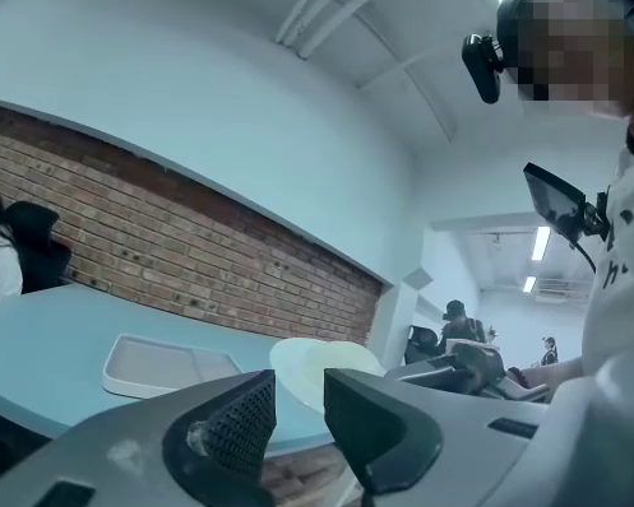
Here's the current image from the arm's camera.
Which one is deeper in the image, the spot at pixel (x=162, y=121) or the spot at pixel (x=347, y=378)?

spot at pixel (x=162, y=121)

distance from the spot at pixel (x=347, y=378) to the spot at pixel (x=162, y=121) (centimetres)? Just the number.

117.2

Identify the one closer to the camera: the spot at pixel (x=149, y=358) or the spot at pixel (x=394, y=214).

spot at pixel (x=149, y=358)

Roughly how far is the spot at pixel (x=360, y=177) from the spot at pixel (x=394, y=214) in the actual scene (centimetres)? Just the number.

53.9

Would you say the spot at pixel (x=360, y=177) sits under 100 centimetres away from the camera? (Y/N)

N

